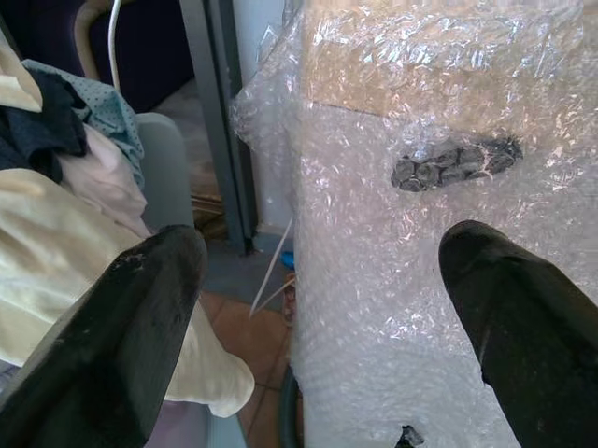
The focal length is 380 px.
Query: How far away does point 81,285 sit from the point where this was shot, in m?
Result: Approx. 0.225 meters.
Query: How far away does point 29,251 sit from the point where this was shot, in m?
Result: Approx. 0.203 meters.
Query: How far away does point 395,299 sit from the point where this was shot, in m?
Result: Approx. 0.226 meters.
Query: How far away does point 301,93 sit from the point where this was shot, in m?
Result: Approx. 0.196 meters.
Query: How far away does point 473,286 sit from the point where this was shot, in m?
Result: Approx. 0.084 meters.
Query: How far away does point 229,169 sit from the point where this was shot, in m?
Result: Approx. 0.900 meters.
